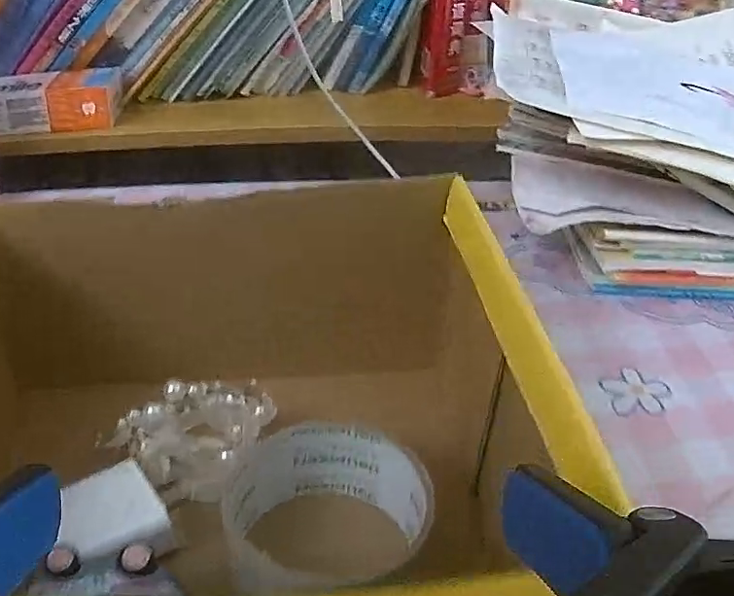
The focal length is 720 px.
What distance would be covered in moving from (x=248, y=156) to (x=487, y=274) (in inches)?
15.43

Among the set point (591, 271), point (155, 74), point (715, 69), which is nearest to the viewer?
point (591, 271)

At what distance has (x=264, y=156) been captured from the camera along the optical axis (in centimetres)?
64.0

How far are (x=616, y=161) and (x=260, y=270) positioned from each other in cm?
28.8

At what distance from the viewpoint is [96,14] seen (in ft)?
1.933

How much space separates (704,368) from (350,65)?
414 millimetres

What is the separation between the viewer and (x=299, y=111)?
633mm

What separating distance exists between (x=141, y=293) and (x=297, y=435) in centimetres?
11.6

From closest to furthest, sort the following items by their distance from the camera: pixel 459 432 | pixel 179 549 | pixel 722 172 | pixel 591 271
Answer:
1. pixel 179 549
2. pixel 459 432
3. pixel 722 172
4. pixel 591 271

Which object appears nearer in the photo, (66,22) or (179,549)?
(179,549)

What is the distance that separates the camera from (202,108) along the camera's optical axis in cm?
63.2

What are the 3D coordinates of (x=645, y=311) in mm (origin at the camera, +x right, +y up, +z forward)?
(191, -9, 472)

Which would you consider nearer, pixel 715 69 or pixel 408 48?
pixel 715 69

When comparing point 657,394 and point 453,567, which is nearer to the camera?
point 453,567

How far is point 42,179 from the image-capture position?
60.3 centimetres

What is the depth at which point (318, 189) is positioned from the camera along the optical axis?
0.345m

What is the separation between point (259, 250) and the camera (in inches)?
13.99

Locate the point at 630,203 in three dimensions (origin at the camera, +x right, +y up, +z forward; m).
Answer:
(0.174, 0.061, 0.454)

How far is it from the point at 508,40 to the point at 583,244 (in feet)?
0.516

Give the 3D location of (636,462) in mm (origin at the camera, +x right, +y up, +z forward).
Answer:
(144, -86, 361)

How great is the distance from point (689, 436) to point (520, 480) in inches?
11.63

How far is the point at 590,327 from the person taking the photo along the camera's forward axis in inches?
17.90

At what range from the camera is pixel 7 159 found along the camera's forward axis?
0.593 meters
